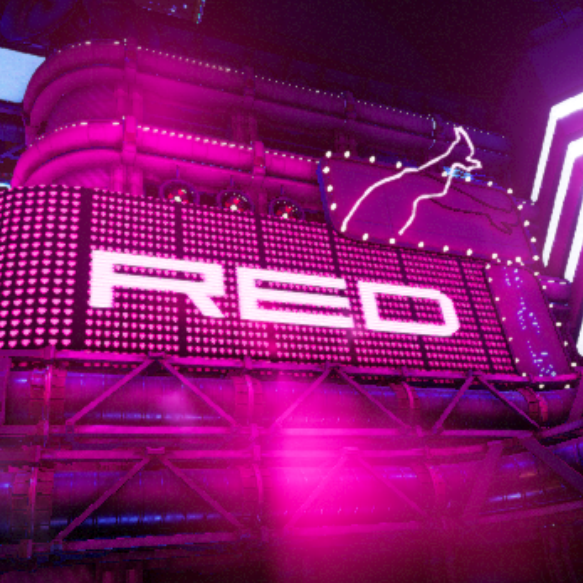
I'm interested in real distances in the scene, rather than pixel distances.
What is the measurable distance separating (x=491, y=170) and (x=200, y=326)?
20737mm

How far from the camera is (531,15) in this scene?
4069cm

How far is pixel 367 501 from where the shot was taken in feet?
44.1

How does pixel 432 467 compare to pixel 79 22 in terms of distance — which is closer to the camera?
pixel 432 467

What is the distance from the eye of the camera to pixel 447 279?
21.6 meters

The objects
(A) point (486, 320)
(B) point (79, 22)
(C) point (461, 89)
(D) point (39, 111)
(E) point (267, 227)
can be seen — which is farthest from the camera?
(C) point (461, 89)

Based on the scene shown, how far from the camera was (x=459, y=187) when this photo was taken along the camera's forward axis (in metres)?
25.2

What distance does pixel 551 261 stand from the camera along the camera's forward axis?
1053 inches

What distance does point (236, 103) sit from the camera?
25.1 m

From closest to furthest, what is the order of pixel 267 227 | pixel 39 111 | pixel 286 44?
1. pixel 267 227
2. pixel 39 111
3. pixel 286 44

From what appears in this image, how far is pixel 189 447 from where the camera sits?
547 inches

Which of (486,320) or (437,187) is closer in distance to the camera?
(486,320)

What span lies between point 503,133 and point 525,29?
14.7 meters

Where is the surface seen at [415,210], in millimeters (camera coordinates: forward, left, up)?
(23144, -5151, 3177)

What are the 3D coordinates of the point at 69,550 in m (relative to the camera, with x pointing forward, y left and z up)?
(10.27, 4.54, -5.31)

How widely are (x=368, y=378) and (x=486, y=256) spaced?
8890 millimetres

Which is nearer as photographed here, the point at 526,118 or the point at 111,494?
the point at 111,494

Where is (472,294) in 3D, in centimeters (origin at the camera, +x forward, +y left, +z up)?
(2163, -716, -28)

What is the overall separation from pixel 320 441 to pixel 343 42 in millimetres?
53997

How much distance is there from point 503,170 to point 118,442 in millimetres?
25384

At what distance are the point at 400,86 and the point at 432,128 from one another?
1182cm

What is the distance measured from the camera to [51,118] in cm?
2386

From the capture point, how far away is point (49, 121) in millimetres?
23997
